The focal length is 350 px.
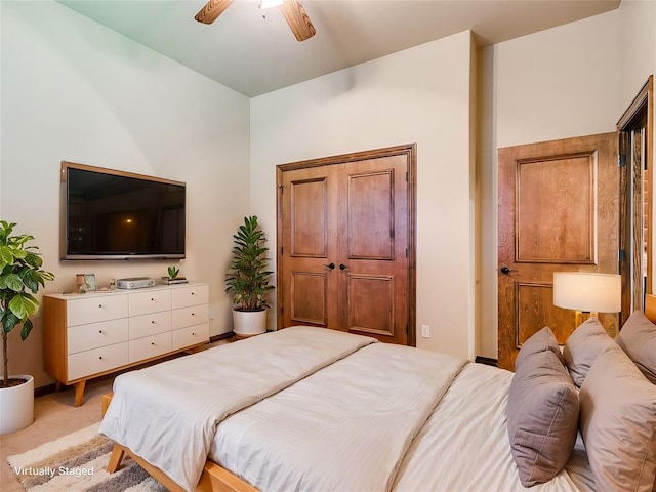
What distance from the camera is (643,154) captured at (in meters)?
2.57

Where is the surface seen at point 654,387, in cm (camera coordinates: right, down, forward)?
(87, 38, 92)

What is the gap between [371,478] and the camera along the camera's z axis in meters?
0.97

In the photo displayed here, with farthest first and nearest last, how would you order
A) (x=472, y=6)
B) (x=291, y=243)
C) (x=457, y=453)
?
(x=291, y=243) > (x=472, y=6) > (x=457, y=453)

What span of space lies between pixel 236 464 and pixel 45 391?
8.11 ft

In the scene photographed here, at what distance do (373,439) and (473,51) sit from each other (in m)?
3.47

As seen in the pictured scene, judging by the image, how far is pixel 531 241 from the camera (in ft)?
10.3

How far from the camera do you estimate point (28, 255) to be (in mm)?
2248

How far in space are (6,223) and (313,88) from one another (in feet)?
10.4

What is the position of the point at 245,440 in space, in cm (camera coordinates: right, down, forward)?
(-28, 67, 119)

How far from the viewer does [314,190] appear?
13.5ft

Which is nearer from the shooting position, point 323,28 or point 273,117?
point 323,28

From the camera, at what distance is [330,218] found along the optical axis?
3.97 m

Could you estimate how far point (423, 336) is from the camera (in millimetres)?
3400

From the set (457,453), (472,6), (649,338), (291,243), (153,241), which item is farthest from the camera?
(291,243)

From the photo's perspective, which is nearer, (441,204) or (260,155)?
(441,204)

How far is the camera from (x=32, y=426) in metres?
2.24

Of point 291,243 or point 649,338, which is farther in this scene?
point 291,243

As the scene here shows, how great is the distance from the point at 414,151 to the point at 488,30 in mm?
1214

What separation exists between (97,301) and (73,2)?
2.41 meters

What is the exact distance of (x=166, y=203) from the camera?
356 cm

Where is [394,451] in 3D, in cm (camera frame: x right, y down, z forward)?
(20, 63, 107)

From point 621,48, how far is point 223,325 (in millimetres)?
4721
